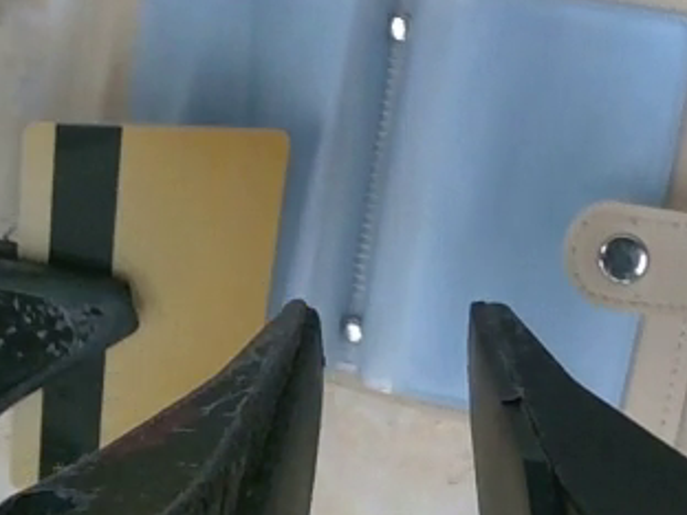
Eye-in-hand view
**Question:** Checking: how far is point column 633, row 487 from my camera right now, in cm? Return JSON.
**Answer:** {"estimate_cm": 7.7}

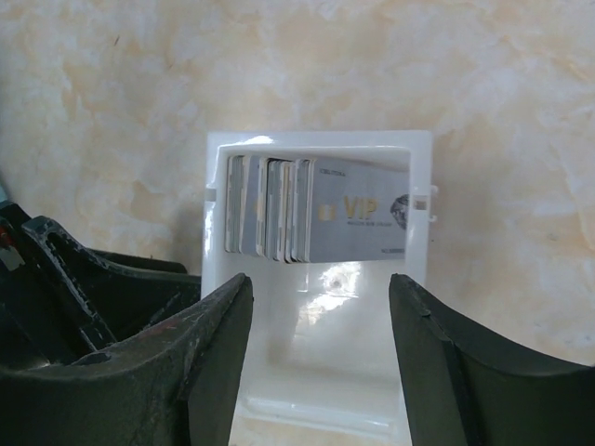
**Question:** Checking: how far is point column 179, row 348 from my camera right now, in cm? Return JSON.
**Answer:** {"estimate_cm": 8.2}

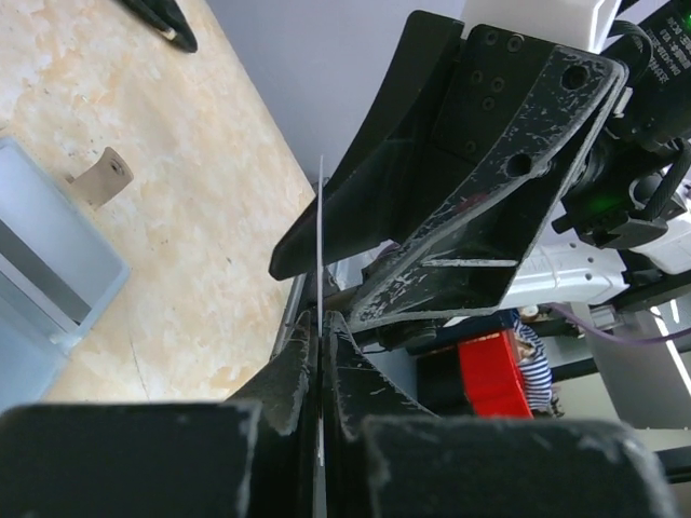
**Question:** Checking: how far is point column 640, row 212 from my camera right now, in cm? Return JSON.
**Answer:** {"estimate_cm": 27.9}

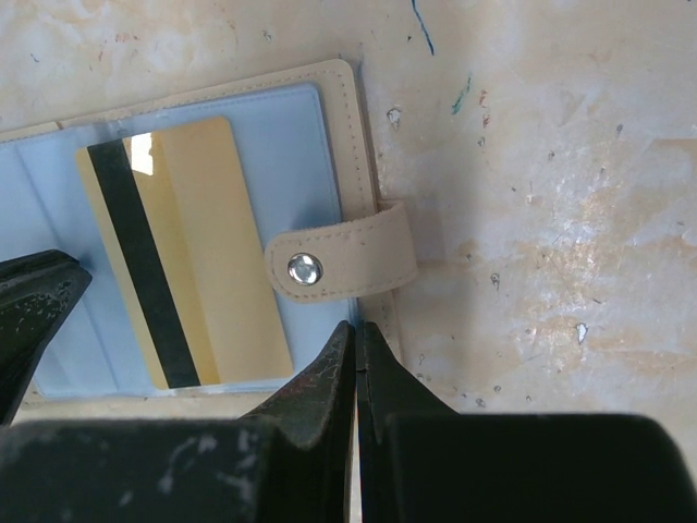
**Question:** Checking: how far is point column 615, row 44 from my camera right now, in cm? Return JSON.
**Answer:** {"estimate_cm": 11.6}

